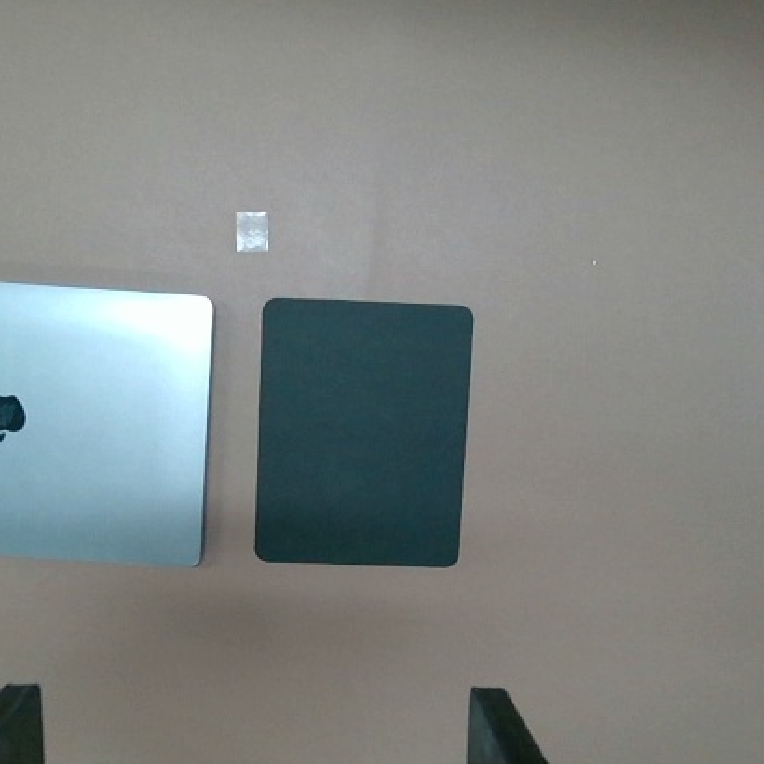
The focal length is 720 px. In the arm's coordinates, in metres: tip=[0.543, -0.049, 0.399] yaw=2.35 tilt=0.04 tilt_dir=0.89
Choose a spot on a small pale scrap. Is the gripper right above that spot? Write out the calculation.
Small pale scrap: pixel (252, 222)
Spot straight below the gripper: (287, 445)
Gap right in the picture ≈ -0.024 m
Gap up in the picture ≈ 0.171 m
Picture right, in the arm's axes = (cos(yaw), sin(yaw)) = (cos(2.35), sin(2.35)) = (-0.703, 0.711)
Picture up, in the arm's axes = (-sin(yaw), cos(yaw)) = (-0.711, -0.703)
Move = gap right × picture right + gap up × picture up = -0.024 × (-0.703, 0.711) + 0.171 × (-0.711, -0.703) = (-0.105, -0.137) m
New position = tip + move = (0.543, -0.049) + (-0.105, -0.137) = (0.438, -0.186) m
Length of the move = √((-0.105)² + (-0.137)²) = 0.173 m
Lined up (within 0.02 m)? 0.173 ≥ 0.02, so no
